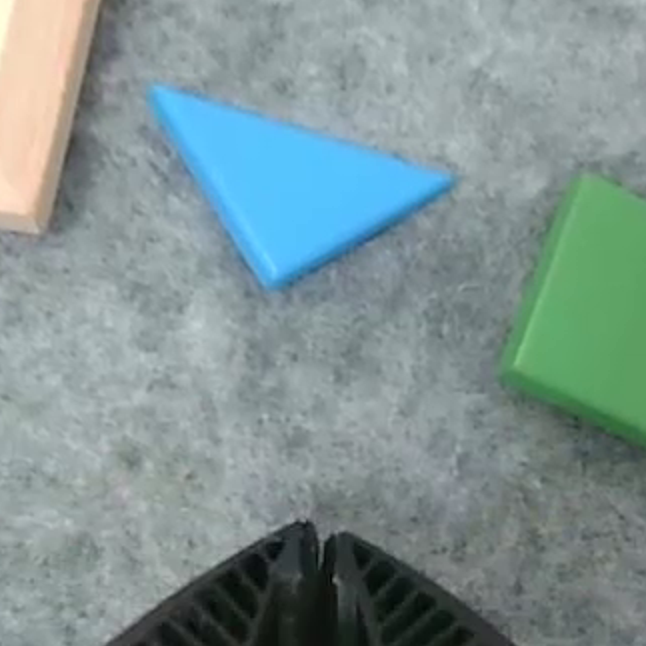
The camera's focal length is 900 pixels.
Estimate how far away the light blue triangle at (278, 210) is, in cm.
13.6
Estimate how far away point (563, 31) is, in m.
0.16
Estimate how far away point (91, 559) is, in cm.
13.2
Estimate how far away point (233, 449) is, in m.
0.14
